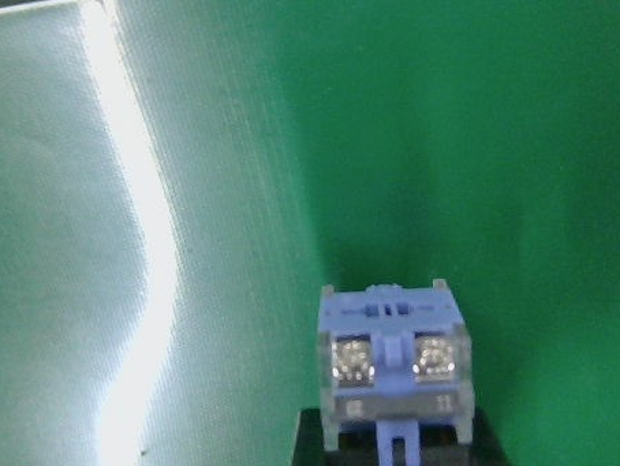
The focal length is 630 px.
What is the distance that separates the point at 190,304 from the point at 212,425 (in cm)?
3.6

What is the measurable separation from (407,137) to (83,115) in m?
0.073

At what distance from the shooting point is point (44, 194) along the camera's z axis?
152 mm

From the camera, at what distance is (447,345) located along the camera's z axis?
13.3 centimetres

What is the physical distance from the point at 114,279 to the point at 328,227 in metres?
0.054

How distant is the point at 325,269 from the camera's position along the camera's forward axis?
0.153 m

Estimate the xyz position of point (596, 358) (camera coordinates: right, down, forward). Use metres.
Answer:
(0.071, 0.031, 0.155)

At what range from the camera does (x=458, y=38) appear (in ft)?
0.434

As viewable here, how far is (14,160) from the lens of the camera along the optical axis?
150 mm

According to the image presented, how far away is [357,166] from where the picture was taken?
5.66 inches

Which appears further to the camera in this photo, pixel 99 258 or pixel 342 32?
pixel 99 258

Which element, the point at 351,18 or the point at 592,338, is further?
the point at 592,338

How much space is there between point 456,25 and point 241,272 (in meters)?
0.075

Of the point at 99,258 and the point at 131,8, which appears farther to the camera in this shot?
the point at 99,258

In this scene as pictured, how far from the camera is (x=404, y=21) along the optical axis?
0.132 metres

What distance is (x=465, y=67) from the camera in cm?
13.4

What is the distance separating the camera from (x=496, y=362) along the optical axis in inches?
6.21

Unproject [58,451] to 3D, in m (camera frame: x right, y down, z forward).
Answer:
(-0.068, 0.059, 0.177)

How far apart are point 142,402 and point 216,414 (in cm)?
2.0

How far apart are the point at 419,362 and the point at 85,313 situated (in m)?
0.085

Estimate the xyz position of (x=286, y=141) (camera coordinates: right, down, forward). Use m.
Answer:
(-0.005, -0.021, 0.143)
